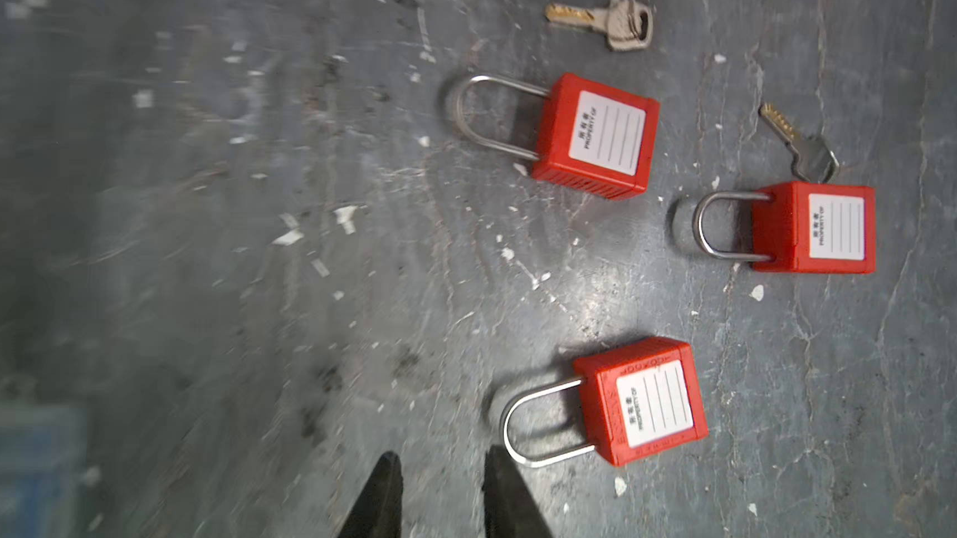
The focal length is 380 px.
(1) If this photo were rotated 90 degrees counterclockwise, would the red padlock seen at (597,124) be below or above the key seen at (813,157)?
Solution: Below
(2) Is it untrue that the key seen at (813,157) is not right of the red padlock?
Solution: Yes
